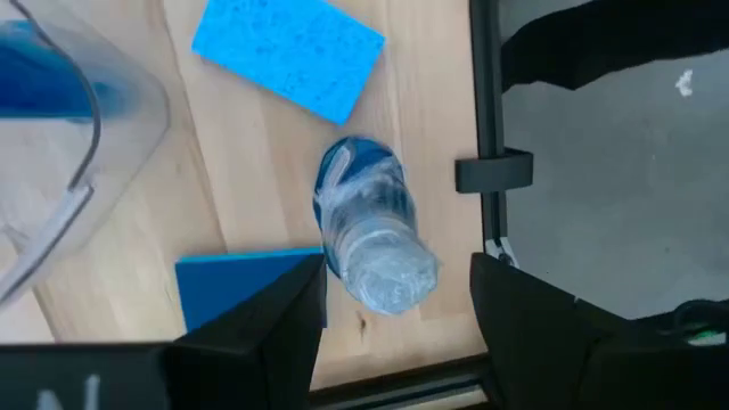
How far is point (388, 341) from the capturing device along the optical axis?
314 millimetres

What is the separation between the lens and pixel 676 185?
106.4 centimetres

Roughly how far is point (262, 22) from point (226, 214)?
131 millimetres

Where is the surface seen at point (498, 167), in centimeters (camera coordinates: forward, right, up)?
(27.7, 9.8, 3.0)

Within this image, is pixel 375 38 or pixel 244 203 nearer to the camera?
pixel 375 38

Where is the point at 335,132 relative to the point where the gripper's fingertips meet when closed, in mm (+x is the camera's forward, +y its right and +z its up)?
(152, -33, 73)

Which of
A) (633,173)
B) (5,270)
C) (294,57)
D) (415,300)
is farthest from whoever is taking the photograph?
(633,173)

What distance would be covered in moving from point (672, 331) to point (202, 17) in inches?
18.52

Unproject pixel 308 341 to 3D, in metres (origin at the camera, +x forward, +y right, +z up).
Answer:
(0.085, -0.014, -0.031)

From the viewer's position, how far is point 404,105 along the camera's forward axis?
263mm

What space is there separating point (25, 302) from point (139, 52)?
0.645 feet

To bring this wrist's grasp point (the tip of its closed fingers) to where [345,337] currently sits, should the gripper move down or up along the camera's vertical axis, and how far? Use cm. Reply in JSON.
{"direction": "down", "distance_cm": 8.9}

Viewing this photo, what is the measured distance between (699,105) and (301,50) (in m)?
1.225

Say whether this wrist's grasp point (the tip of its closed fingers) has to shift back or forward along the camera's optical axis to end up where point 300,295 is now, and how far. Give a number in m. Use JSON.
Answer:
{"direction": "back", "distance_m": 0.031}

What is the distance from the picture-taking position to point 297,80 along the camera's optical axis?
235 mm

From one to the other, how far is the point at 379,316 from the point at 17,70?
0.861 ft

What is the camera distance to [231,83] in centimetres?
24.3

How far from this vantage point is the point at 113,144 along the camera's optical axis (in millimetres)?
242

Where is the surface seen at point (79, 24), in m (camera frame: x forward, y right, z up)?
(0.222, -0.175, 0.112)

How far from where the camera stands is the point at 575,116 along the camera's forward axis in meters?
0.907

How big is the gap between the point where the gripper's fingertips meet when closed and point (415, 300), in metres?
0.014

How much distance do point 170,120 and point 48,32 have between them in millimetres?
81

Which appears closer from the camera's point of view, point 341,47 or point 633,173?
point 341,47

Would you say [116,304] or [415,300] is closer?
[415,300]

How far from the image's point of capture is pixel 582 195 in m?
1.003

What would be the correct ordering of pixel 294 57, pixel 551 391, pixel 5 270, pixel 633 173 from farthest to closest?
pixel 633 173 → pixel 5 270 → pixel 294 57 → pixel 551 391

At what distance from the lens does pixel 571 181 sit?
96.5 cm
